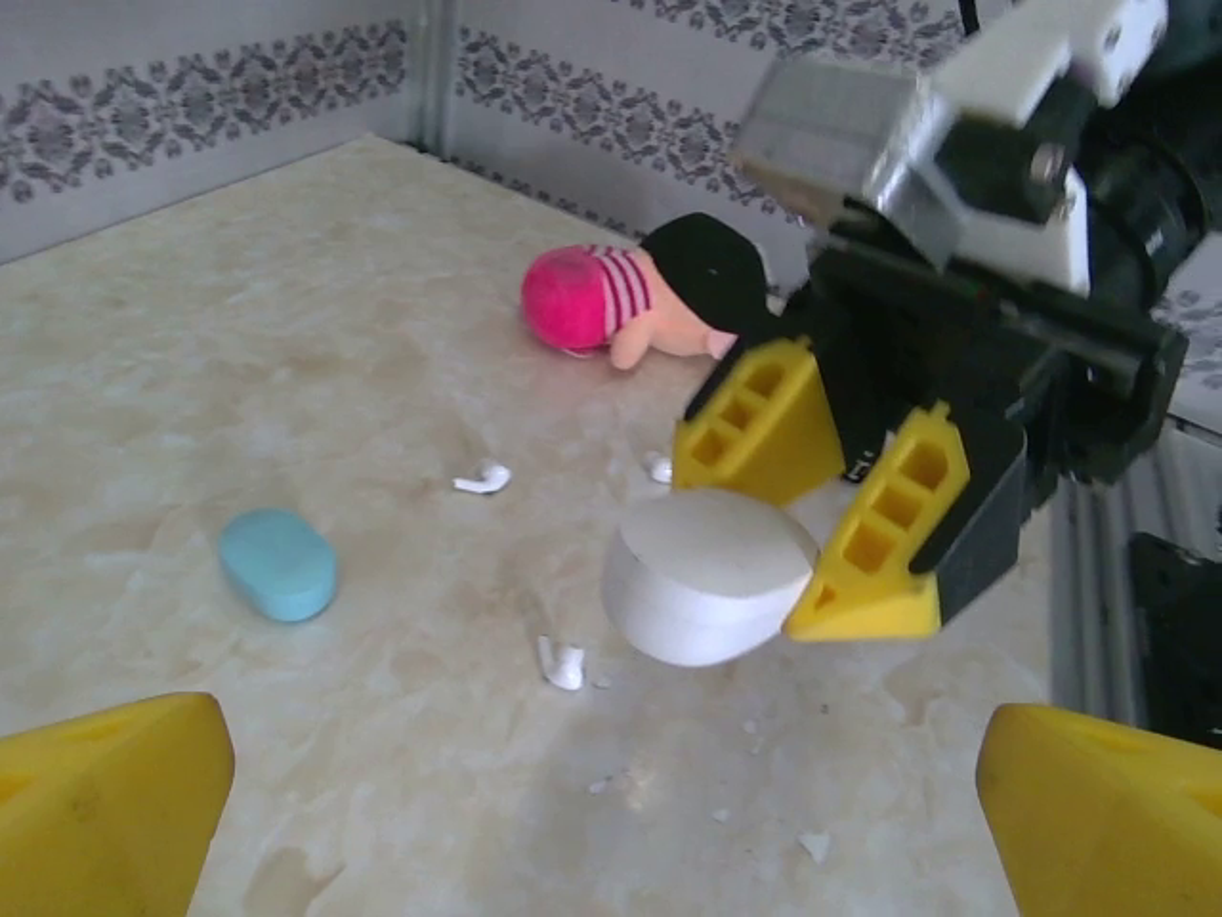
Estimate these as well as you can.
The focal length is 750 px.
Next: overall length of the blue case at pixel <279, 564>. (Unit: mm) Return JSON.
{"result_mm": 62}
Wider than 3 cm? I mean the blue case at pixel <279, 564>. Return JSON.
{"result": true}
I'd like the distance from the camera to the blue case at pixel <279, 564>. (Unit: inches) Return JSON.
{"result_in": 13.5}
